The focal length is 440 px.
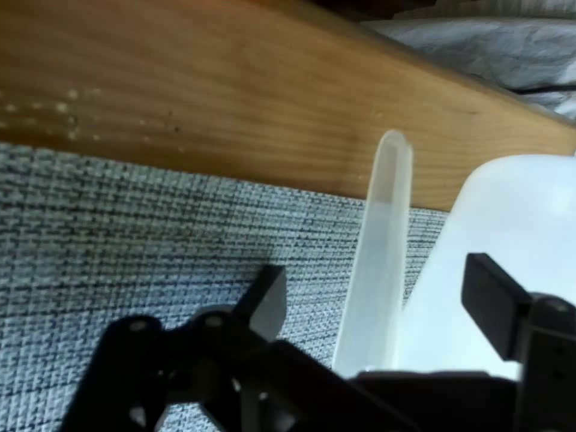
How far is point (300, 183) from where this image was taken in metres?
0.149

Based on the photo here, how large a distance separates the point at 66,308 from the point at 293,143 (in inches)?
3.13

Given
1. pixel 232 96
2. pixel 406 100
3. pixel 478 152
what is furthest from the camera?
pixel 478 152

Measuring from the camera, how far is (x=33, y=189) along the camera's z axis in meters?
0.095

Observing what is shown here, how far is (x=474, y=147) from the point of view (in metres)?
0.223

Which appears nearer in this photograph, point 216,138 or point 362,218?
point 216,138

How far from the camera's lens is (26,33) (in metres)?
0.086

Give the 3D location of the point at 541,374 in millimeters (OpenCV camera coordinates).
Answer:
(50, 31, 86)

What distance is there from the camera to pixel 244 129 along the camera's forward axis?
0.414 ft

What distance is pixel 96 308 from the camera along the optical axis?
116 mm

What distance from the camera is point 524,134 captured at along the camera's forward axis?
0.859ft

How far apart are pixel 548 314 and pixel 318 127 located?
8.6 cm

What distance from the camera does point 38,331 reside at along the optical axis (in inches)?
4.23

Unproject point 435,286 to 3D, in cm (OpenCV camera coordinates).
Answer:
(7.5, 3.6, 22.3)

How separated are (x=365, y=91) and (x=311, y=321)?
0.093 metres

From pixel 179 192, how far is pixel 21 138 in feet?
0.127

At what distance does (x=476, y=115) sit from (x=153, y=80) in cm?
16.6

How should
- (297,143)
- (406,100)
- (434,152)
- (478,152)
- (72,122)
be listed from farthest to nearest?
(478,152) > (434,152) > (406,100) > (297,143) > (72,122)

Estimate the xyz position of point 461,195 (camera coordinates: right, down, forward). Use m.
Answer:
(0.091, -0.011, 0.230)

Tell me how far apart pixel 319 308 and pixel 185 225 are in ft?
0.261

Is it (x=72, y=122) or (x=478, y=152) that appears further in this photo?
(x=478, y=152)

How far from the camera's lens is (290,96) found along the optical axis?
13.3cm
